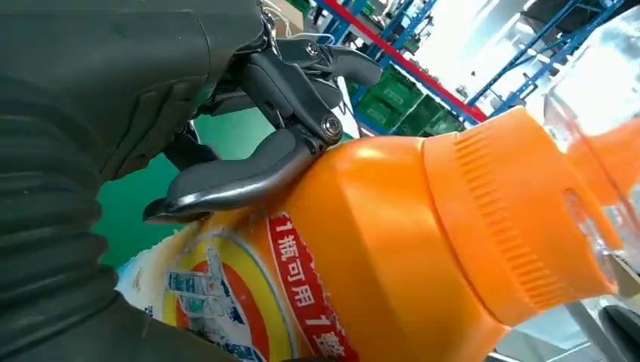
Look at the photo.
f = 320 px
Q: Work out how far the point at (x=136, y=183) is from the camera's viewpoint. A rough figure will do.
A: Looks like 33 centimeters.
